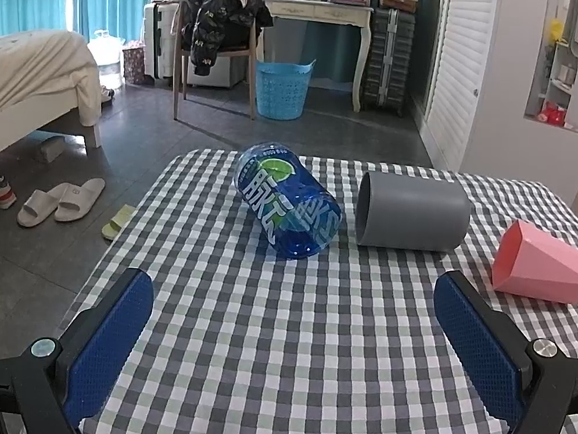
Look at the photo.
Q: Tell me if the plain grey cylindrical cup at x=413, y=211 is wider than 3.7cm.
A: Yep.
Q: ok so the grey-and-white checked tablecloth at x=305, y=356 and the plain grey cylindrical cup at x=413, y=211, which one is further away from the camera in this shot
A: plain grey cylindrical cup
